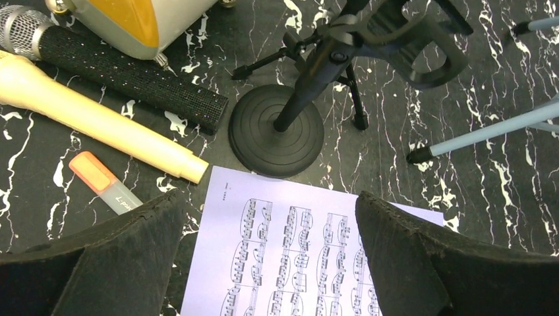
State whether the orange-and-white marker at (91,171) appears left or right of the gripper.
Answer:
left
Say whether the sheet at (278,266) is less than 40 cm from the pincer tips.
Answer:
Yes
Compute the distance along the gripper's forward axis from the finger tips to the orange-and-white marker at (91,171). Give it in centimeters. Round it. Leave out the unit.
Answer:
9
